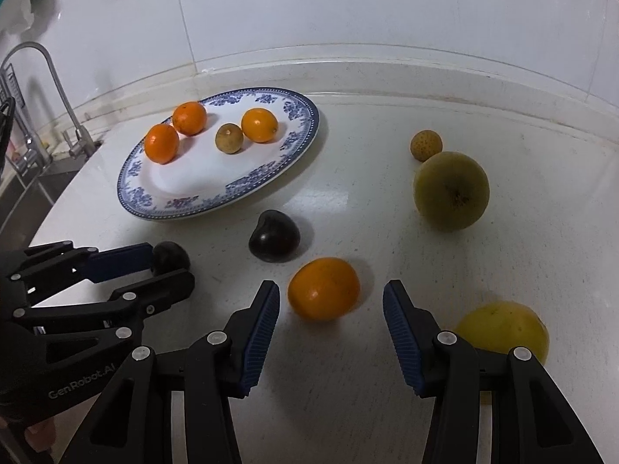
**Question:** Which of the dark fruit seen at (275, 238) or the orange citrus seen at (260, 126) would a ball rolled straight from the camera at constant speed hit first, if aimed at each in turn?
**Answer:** the dark fruit

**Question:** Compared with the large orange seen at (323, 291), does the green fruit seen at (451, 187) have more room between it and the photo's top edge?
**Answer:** no

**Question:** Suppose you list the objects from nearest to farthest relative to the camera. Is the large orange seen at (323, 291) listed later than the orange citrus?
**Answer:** no

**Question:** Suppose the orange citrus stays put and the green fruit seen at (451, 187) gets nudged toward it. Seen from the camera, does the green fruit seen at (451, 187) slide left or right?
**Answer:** left

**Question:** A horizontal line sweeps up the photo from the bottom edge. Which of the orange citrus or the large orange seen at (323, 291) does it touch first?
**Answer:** the large orange

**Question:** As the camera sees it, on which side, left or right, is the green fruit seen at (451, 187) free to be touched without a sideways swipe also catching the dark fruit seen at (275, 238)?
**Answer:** right

